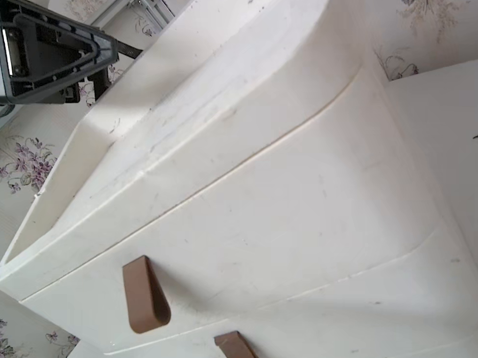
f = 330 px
Quick check: width of the brown knob near [147, 306]?
Around 0.017 m, I'd say.
For this image, determine the depth of the brown knob near [147, 306].
Approximately 0.152 m.
What would the brown knob near [147, 306] measure tip to tip?
Best guess, 0.034 m.
